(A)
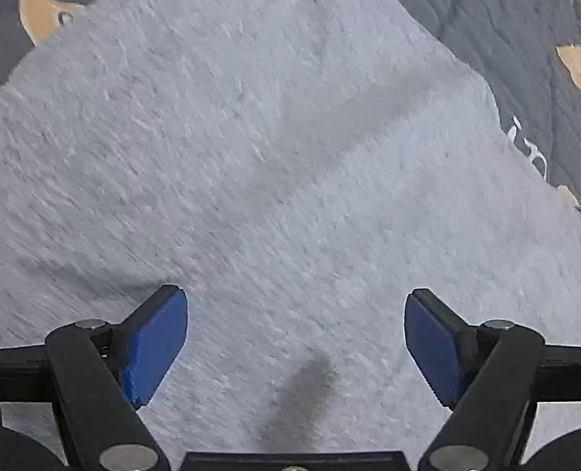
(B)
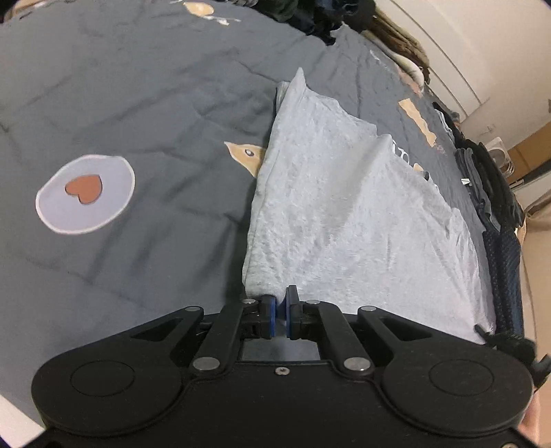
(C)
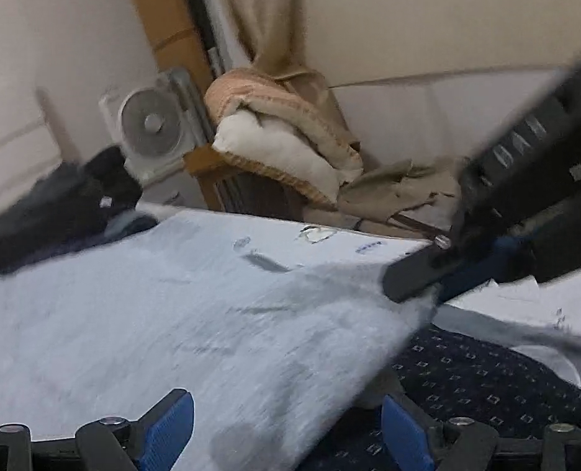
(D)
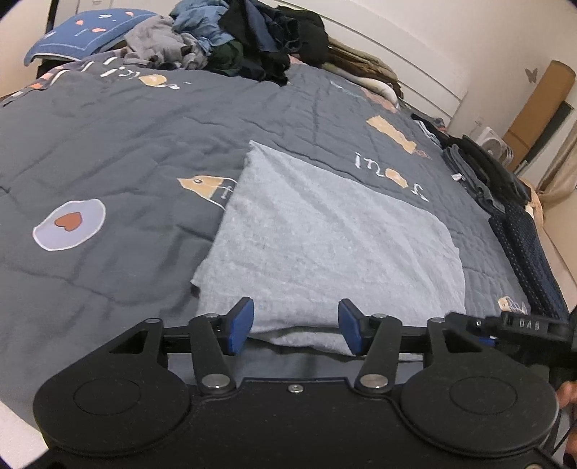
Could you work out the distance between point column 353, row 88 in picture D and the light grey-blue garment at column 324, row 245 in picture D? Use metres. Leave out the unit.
1.096
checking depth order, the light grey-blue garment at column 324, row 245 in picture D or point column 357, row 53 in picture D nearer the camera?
light grey-blue garment at column 324, row 245 in picture D
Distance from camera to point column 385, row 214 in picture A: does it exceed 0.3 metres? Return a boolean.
False
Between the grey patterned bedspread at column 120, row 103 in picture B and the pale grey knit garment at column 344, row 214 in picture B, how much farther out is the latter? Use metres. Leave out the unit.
0.069
